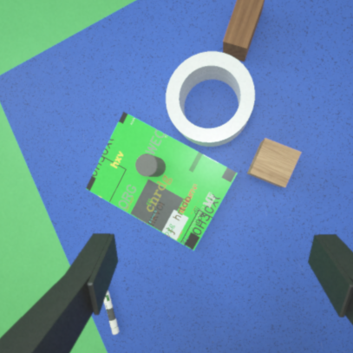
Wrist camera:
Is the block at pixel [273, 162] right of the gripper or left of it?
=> Hmm, right.
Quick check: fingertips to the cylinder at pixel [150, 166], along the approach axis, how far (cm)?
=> Around 22 cm forward.
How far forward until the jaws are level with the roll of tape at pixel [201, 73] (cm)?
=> Still 29 cm.
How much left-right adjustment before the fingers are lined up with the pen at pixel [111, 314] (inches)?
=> 5 in to the left to line up with the pen at pixel [111, 314].
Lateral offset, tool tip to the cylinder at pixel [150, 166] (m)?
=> Close to 0.06 m to the left.
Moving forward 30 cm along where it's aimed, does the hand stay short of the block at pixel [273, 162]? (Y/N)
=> N
